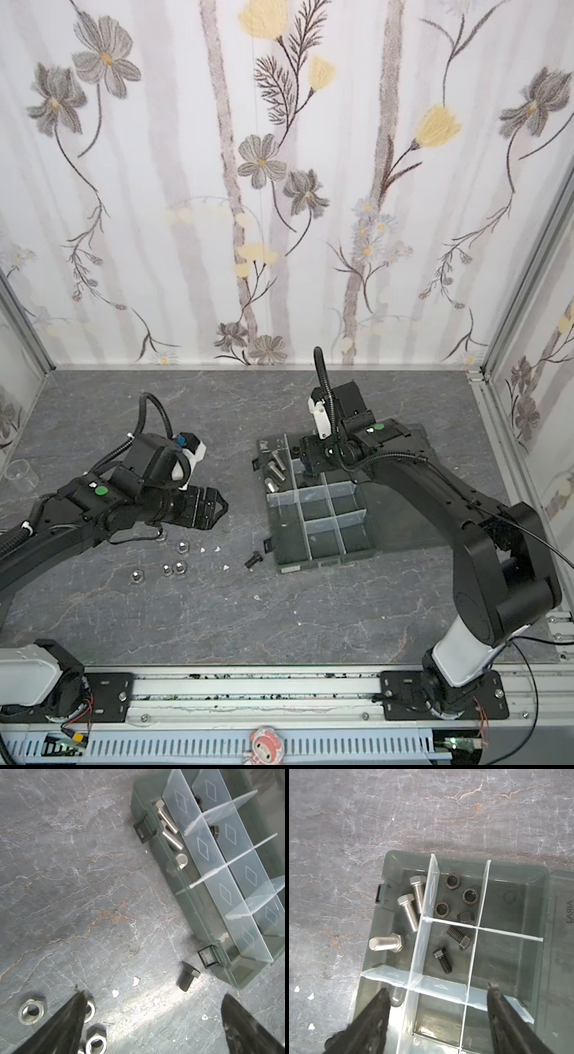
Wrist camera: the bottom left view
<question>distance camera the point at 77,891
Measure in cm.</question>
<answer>Roughly 21.4cm from the viewpoint.</answer>
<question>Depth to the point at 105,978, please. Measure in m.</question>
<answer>It's about 0.212m away.</answer>
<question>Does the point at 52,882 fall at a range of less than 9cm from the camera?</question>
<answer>Nope</answer>
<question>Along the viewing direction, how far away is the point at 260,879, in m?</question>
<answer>Roughly 0.236m from the viewpoint.</answer>
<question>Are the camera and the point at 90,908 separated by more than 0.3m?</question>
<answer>Nope</answer>
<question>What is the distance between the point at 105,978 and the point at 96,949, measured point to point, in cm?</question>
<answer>My estimate is 3.7cm.</answer>
